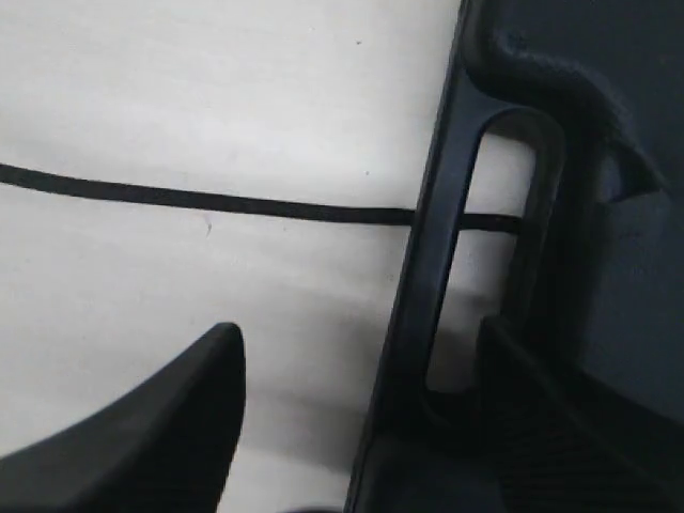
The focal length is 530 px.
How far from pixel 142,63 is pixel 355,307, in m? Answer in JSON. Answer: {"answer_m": 0.123}
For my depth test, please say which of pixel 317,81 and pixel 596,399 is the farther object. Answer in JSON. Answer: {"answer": "pixel 317,81"}
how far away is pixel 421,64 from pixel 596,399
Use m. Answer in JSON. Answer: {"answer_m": 0.147}
